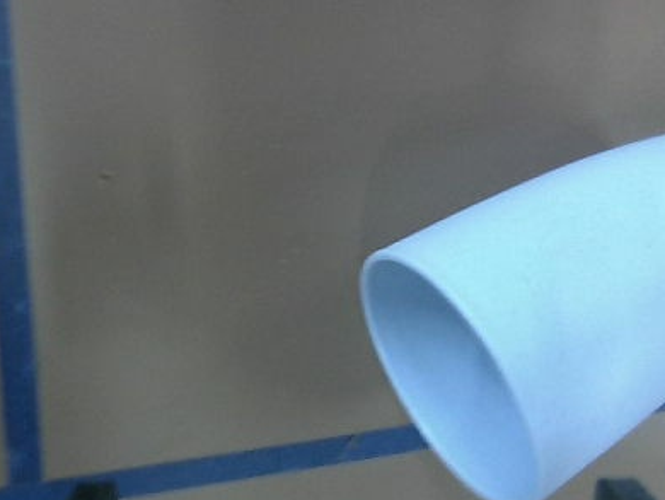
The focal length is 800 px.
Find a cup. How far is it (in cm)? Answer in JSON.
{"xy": [539, 321], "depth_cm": 17.8}
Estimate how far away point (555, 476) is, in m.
0.19
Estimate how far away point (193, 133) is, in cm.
21.0
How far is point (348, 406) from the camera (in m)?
0.25
